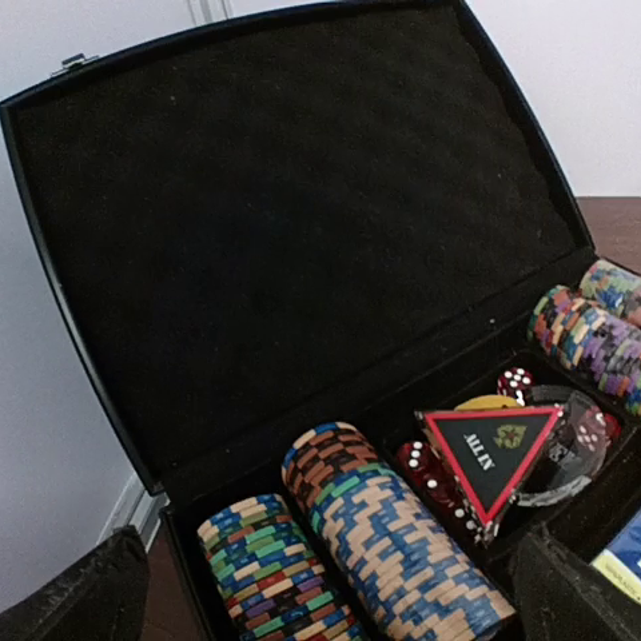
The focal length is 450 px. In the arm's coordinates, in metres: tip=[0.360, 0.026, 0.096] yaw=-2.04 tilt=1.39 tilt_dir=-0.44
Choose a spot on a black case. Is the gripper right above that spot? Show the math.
Black case: pixel (306, 219)
Where the gripper would land: (360, 626)
Gap right in the picture ≈ -0.008 m
Gap up in the picture ≈ 0.161 m
Picture right, in the arm's axes = (cos(yaw), sin(yaw)) = (cos(-2.04), sin(-2.04)) = (-0.452, -0.892)
Picture up, in the arm's axes = (-sin(yaw), cos(yaw)) = (0.892, -0.452)
Move = gap right × picture right + gap up × picture up = -0.008 × (-0.452, -0.892) + 0.161 × (0.892, -0.452) = (0.147, -0.066) m
New position = tip + move = (0.360, 0.026) + (0.147, -0.066) = (0.507, -0.040) m
Length of the move = √(0.147² + (-0.066)²) = 0.161 m
Lined up (within 0.02 m)? 0.161 ≥ 0.02, so no
